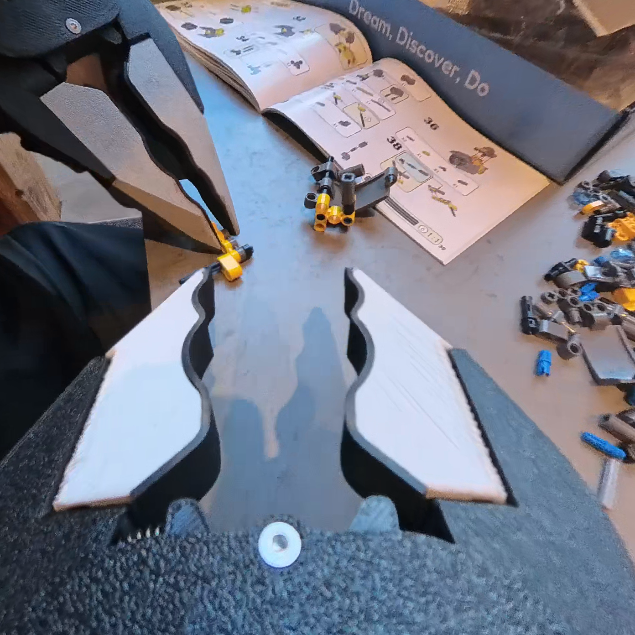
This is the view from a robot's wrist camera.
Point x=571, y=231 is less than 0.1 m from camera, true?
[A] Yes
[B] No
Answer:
B
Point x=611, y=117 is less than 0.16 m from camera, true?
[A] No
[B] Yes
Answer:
A
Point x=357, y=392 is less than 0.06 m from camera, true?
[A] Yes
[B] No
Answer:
B
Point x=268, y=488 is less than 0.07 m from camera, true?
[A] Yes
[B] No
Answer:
B
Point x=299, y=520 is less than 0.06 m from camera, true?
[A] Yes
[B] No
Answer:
B
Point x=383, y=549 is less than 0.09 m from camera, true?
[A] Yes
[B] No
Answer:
A
